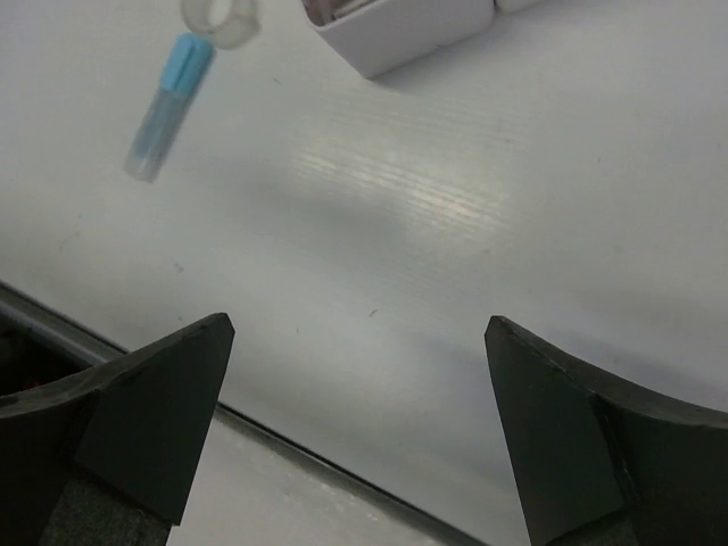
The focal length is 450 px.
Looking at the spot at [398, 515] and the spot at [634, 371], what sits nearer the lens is the spot at [634, 371].
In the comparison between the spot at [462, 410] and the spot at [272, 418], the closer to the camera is the spot at [462, 410].
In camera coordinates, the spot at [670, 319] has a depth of 239 mm.
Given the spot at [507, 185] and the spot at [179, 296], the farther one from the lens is the spot at [179, 296].
